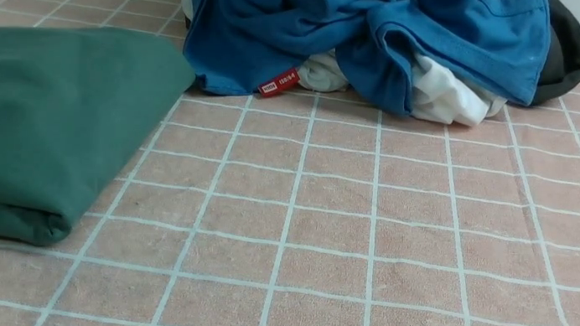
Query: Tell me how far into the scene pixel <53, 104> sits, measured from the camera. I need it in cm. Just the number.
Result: 41.7
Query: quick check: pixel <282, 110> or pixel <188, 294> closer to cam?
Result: pixel <188, 294>
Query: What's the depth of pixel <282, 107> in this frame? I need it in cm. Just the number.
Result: 53.6
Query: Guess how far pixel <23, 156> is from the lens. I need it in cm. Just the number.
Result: 37.8
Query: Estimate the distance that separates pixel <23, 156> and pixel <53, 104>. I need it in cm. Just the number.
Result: 4.8
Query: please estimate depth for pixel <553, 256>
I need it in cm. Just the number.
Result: 40.8
